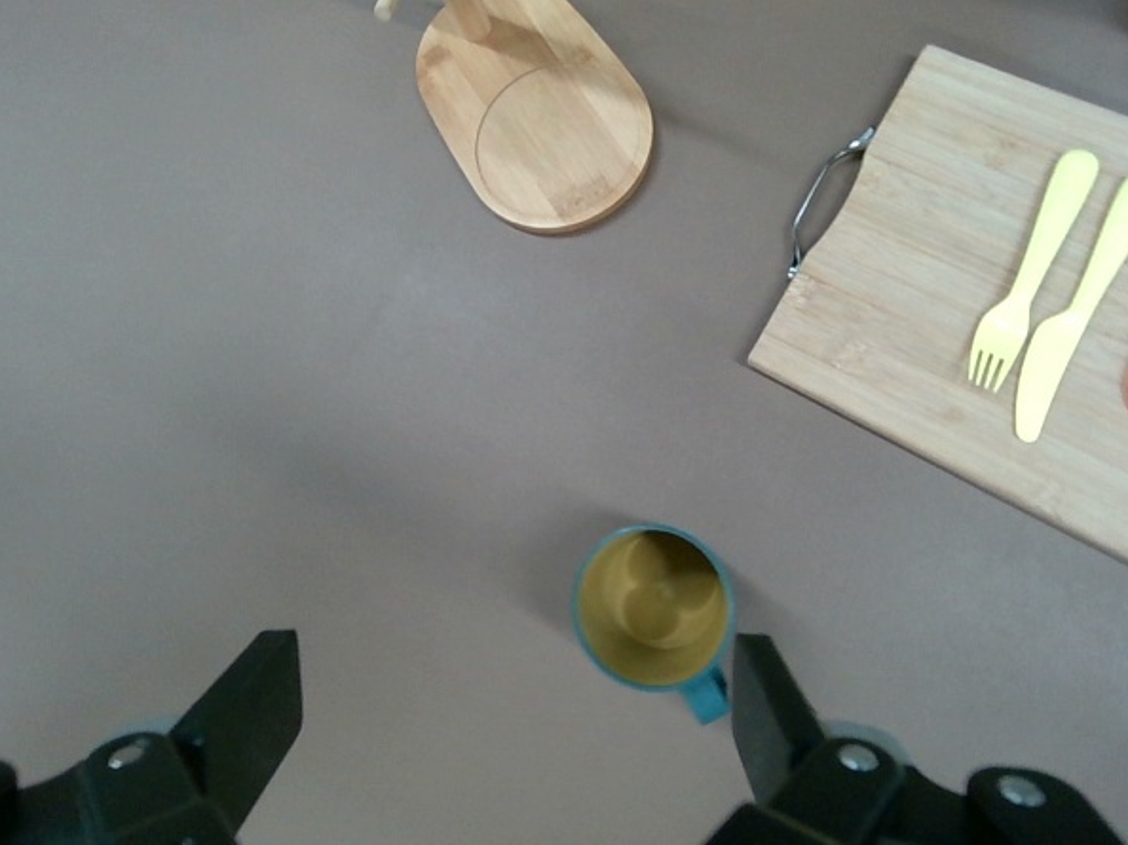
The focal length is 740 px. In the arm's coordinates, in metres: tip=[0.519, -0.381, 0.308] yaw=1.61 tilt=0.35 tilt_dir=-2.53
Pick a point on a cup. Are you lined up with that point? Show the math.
Cup: at (652, 589)
Going straight down, the gripper lands at: (643, 594)
Error right in the image ≈ 0.005 m
Error up in the image ≈ 0.003 m
Image right, in the arm's axes = (cos(yaw), sin(yaw)) = (cos(1.61), sin(1.61)) = (-0.039, 0.999)
Image up, in the arm's axes = (-sin(yaw), cos(yaw)) = (-0.999, -0.039)
Move = error right · image right + error up · image up = 0.005 · (-0.039, 0.999) + 0.003 · (-0.999, -0.039) = (-0.003, 0.005) m
New position = tip + move = (0.519, -0.381) + (-0.003, 0.005) = (0.516, -0.376) m
Distance to move = √((-0.003)² + 0.005²) = 0.006 m
Lined up (within 0.02 m)? 0.006 < 0.02, so yes
